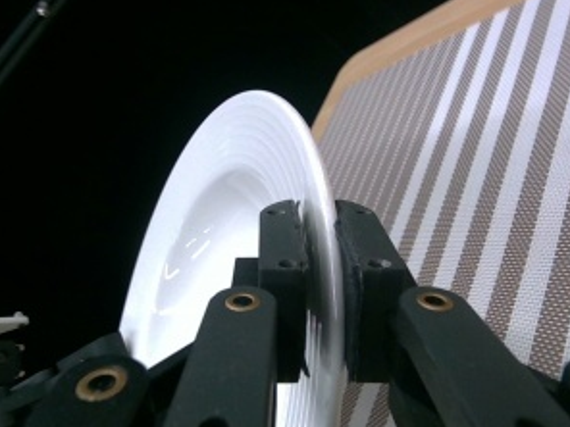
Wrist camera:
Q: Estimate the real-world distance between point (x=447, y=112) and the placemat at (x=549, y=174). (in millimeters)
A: Approximately 102 millimeters.
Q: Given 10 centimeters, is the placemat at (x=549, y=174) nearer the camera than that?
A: no
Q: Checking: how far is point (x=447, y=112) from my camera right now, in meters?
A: It's 0.286 meters away.
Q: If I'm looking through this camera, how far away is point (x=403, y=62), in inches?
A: It's 14.7 inches away.
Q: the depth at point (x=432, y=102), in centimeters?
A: 30.8 centimeters or so.
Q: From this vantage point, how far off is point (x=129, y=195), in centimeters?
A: 104.0 centimeters, roughly.
